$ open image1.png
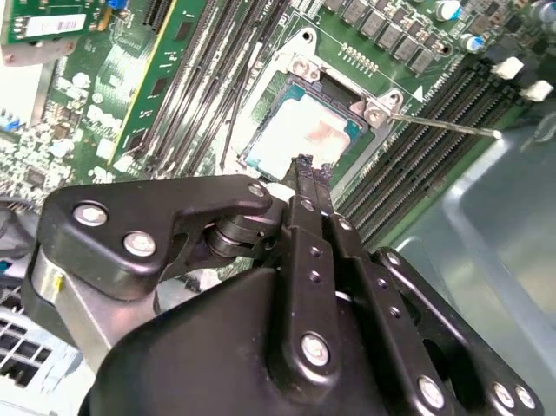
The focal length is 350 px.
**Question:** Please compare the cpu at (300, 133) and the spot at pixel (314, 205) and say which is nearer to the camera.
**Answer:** The spot at pixel (314, 205).

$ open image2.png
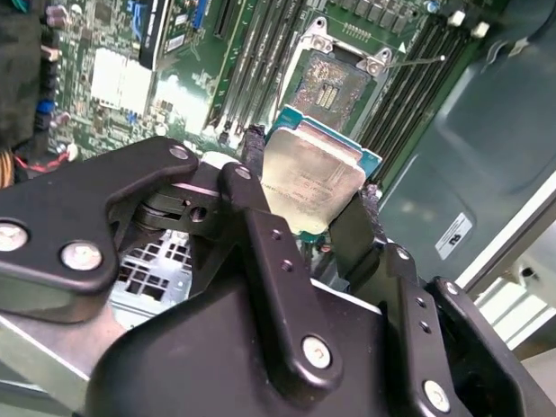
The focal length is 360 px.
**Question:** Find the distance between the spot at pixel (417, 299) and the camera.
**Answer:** 9.5 cm.

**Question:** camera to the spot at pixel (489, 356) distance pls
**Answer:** 9.0 cm.

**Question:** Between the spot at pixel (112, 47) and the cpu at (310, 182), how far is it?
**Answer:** 22.7 cm.

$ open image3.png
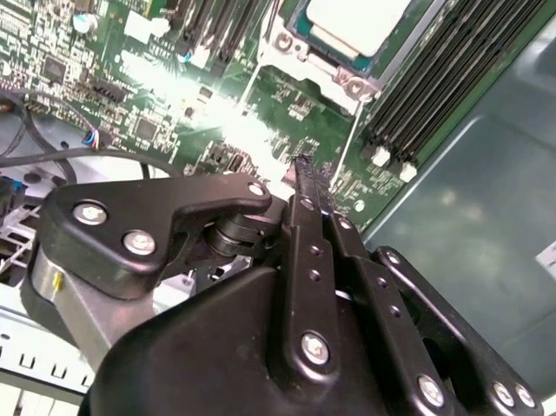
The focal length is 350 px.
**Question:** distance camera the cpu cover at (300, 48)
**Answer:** 18.3 cm.

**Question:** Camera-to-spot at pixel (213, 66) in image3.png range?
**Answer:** 17.6 cm.

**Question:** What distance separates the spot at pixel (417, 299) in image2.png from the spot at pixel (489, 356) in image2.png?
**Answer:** 2.2 cm.

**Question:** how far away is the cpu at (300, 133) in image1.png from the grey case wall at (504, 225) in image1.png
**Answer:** 11.1 cm.

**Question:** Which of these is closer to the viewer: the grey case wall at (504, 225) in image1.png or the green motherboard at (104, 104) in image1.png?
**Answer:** The grey case wall.

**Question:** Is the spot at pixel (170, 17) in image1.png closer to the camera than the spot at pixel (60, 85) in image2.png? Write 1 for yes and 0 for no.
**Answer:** 1

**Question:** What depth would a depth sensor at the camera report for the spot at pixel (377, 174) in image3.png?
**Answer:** 22.6 cm.

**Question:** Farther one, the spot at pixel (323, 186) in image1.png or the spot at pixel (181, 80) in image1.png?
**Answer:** The spot at pixel (181, 80) in image1.png.

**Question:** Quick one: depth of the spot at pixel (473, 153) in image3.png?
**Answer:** 18.7 cm.

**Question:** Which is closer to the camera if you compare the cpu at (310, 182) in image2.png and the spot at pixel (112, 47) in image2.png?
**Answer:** The cpu at (310, 182) in image2.png.

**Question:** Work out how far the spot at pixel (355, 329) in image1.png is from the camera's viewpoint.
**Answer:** 8.3 cm.

